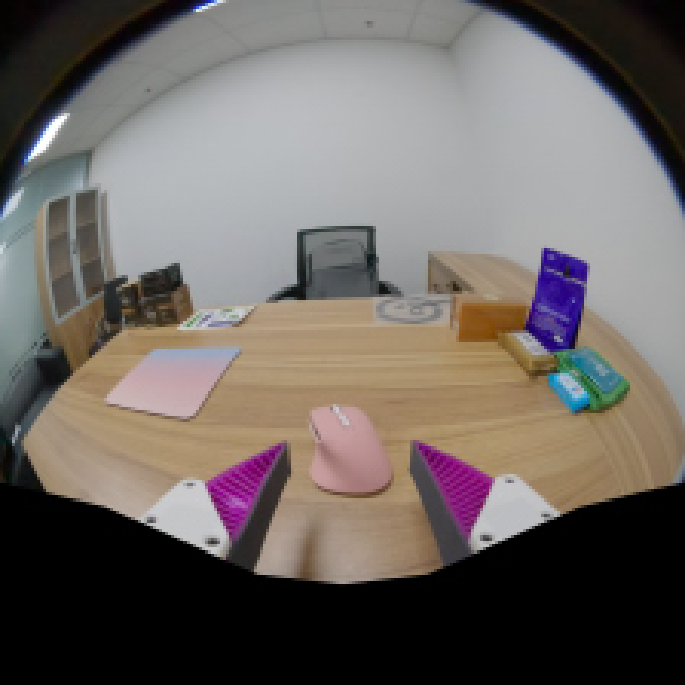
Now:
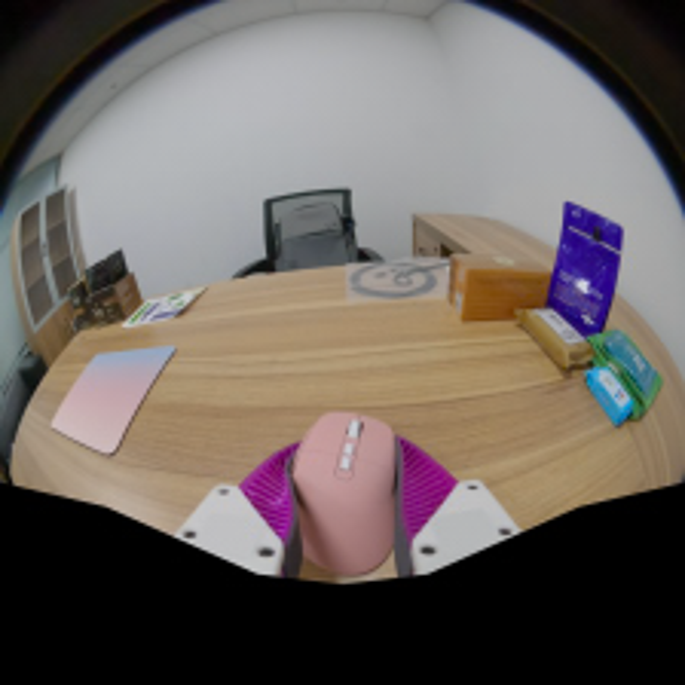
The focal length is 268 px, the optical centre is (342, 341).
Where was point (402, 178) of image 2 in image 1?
[421, 218]
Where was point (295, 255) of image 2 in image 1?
[324, 284]
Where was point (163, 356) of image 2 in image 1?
[231, 353]
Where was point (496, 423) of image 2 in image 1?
[474, 401]
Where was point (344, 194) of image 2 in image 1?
[368, 231]
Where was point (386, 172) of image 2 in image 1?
[407, 211]
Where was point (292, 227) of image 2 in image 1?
[322, 259]
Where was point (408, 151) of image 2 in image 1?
[427, 191]
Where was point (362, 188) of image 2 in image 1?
[385, 225]
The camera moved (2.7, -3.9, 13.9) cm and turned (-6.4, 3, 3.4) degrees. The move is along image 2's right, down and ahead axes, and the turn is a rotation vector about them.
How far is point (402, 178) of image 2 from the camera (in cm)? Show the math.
Match in image 1: (421, 218)
Lens distortion: too large to triangulate
Estimated depth: about 135.7 cm
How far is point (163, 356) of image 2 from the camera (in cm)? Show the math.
Match in image 1: (231, 353)
Lens distortion: too large to triangulate
Estimated depth: about 33.2 cm
